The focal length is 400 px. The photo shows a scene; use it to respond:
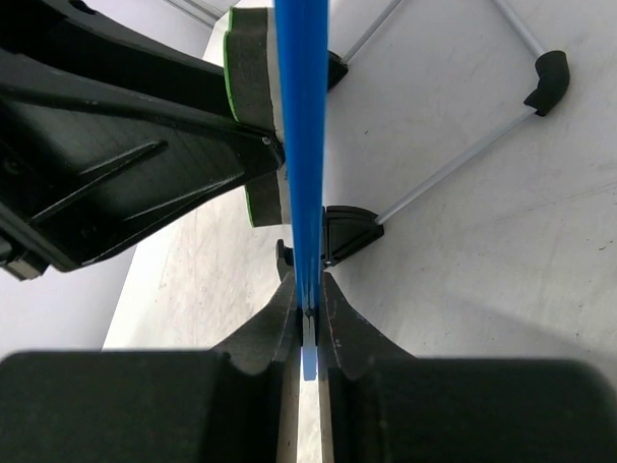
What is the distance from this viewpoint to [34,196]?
12.4 cm

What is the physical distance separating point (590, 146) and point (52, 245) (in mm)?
191

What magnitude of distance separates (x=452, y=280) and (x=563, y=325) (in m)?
0.049

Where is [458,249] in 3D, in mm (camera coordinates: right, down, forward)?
(68, 8, 177)

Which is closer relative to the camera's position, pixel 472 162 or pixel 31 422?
pixel 31 422

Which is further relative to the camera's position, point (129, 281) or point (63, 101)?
point (129, 281)

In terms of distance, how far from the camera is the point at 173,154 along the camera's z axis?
0.413ft

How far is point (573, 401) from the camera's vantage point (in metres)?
0.031

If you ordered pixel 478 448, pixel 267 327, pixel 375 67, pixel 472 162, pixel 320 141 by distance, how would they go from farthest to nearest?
pixel 375 67
pixel 472 162
pixel 267 327
pixel 320 141
pixel 478 448

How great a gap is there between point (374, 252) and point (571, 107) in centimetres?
11.3

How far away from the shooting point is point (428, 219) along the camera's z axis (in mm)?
197

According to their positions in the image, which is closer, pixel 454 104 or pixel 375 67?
pixel 454 104

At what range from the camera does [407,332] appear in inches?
7.43

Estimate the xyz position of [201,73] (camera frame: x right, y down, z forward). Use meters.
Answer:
(-0.040, -0.058, 0.148)

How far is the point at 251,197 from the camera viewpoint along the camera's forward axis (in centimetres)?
14.4

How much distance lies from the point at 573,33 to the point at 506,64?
0.092ft

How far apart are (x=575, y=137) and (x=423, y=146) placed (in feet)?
0.253

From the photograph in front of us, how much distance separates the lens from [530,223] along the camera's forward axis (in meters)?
0.154

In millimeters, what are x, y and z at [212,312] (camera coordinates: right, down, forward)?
(-92, 78, 381)

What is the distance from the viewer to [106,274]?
2.577 ft

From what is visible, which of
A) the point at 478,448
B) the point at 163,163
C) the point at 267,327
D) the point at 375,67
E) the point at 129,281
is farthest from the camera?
the point at 129,281

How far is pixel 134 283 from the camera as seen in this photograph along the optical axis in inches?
27.16

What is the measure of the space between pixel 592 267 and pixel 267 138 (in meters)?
0.117
